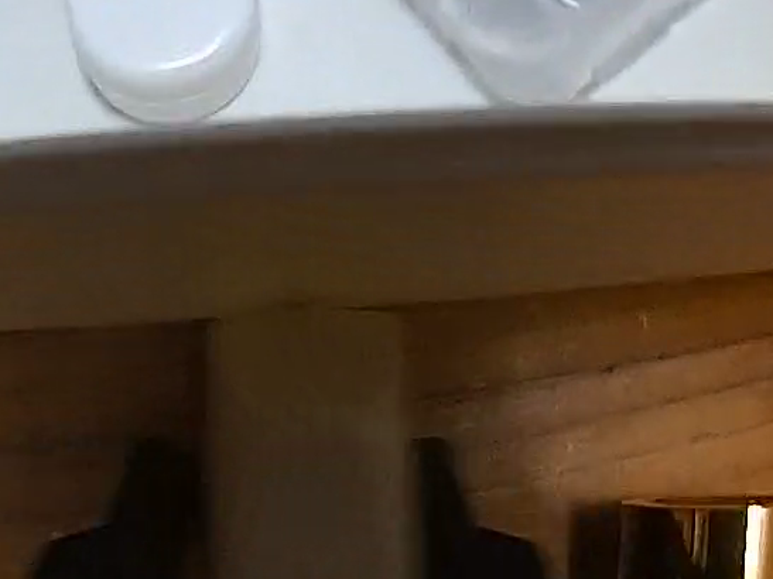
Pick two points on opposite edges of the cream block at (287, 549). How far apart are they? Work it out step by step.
True span ≈ 2.5 cm
Edge pixels: (211, 551), (417, 547)
Apparent span = √((417 − 211)² + (551 − 547)²) = 206 px
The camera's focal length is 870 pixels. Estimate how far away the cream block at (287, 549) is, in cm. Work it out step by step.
Depth = focal length × true span / apparent span = 870 × 2.5 / 206 = 10.6 cm
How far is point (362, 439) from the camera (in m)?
0.106
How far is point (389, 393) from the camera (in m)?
0.108
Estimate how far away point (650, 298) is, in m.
0.129
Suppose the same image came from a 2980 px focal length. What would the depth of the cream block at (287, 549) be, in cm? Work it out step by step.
Depth = focal length × true span / apparent span = 2980 × 2.5 / 206 = 36.2 cm
